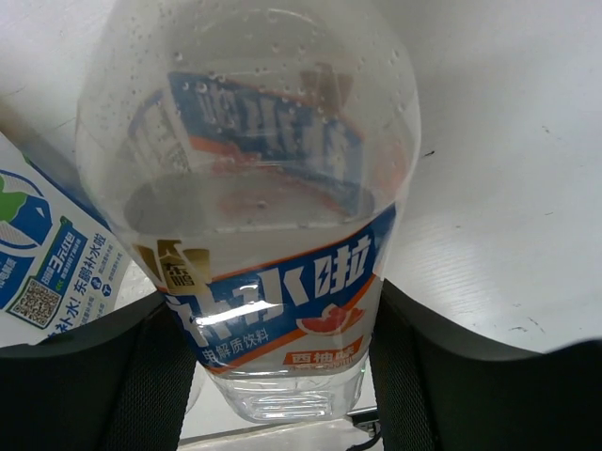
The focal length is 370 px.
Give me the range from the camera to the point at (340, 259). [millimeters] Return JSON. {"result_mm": 80}
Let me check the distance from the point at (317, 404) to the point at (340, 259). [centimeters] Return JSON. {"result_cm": 7.2}
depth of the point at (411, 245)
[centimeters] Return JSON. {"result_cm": 17.8}
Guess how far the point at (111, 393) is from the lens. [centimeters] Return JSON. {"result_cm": 7.4}
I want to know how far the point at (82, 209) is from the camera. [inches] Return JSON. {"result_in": 5.0}
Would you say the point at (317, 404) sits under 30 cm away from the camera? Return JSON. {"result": true}
